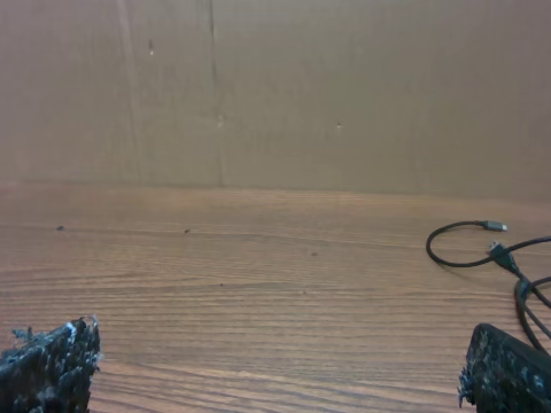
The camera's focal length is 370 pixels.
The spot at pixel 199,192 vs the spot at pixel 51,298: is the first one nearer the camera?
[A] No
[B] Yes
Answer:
[A] No
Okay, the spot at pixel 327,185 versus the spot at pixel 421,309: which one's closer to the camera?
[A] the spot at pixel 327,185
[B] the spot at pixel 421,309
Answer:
[B] the spot at pixel 421,309
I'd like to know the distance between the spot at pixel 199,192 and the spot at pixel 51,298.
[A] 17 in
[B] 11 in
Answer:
[B] 11 in
